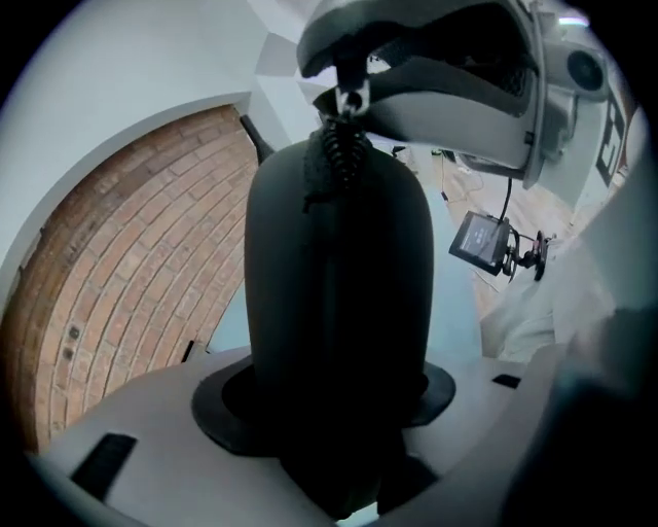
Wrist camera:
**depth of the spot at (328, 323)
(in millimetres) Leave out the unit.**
64

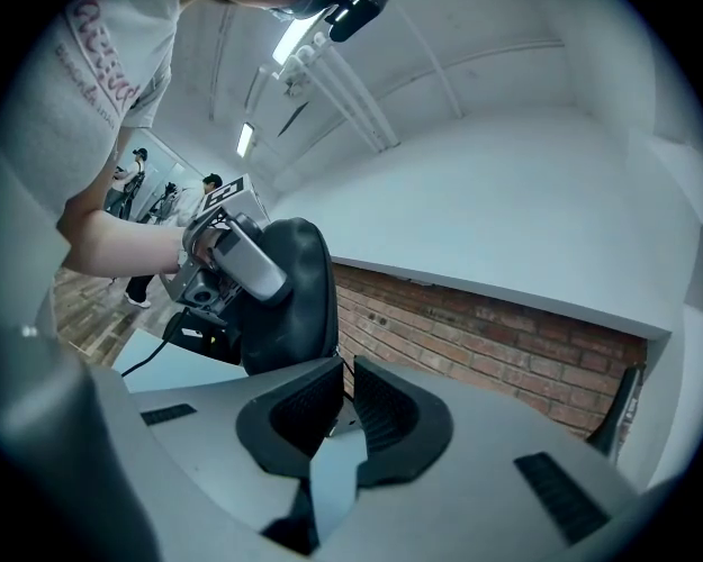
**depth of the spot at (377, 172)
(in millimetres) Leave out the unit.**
1401

